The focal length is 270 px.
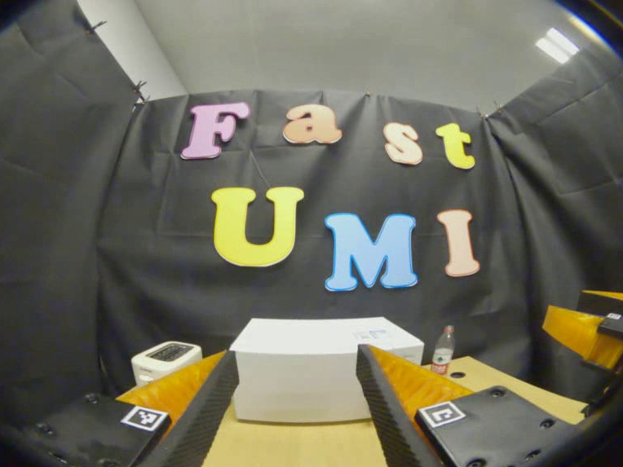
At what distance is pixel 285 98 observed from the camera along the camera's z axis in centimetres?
113.3

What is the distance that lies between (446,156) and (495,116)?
58.0 cm

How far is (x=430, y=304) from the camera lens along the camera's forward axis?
0.910 metres

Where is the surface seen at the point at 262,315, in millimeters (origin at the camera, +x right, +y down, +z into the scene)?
(-170, 326, 862)

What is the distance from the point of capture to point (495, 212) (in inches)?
40.57

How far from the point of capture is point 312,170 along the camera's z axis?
1013 millimetres

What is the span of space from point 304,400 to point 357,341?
0.652ft

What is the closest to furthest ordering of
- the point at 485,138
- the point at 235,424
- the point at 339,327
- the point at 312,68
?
the point at 235,424, the point at 339,327, the point at 485,138, the point at 312,68

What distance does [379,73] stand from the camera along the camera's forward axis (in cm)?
211.1

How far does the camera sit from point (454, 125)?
3.738 ft

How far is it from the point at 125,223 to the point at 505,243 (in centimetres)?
166.7

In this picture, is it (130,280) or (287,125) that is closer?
(130,280)

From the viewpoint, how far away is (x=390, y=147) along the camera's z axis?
1.053m

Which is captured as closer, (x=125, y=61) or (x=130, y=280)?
(x=130, y=280)

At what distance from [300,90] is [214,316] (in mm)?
1252

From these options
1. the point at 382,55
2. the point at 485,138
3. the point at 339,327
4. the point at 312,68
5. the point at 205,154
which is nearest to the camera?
the point at 339,327

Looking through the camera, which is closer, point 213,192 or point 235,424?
point 235,424

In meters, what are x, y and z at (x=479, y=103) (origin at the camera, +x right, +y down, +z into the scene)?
(1.899, -1.613, 2.108)

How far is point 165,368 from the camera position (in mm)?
465

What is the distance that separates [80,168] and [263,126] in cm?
82.4

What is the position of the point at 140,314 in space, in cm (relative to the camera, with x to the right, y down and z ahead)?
(-64.0, 35.1, 79.0)

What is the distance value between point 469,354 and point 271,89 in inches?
66.74

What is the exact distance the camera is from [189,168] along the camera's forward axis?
3.191 feet
